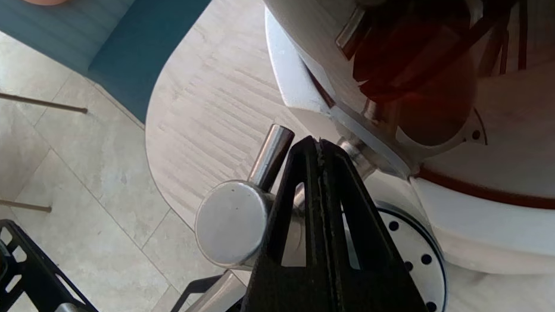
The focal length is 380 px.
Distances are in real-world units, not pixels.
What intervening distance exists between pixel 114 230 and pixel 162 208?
25.2cm

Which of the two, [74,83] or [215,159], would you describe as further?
[74,83]

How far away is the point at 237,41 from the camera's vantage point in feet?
1.576

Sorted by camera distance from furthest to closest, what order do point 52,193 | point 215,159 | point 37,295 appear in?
point 52,193
point 37,295
point 215,159

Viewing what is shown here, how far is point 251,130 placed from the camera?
43.8 centimetres

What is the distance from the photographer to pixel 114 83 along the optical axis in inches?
40.45

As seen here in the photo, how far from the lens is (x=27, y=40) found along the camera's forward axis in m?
0.978

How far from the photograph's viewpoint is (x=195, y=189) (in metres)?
0.446

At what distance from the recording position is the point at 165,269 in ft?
4.448

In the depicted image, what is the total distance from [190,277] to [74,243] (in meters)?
0.626

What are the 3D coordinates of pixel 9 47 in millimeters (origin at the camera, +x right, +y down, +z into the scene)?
(-1528, -618, 2200)

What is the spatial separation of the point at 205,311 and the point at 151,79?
0.609 meters

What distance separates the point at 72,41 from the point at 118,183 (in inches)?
26.69

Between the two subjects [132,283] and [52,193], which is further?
[52,193]

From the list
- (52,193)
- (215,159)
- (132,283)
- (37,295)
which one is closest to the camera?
(215,159)

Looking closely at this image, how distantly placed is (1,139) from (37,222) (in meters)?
0.591

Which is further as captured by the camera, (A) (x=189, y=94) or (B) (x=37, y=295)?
(B) (x=37, y=295)

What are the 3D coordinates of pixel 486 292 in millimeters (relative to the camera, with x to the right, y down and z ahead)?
(171, 111, 308)

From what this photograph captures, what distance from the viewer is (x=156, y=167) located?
18.85 inches

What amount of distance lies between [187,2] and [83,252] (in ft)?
3.674

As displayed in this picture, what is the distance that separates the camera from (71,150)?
5.741ft

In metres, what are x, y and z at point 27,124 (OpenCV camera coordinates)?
(-1.266, -0.160, 1.941)

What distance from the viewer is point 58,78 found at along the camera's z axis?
1.920 meters
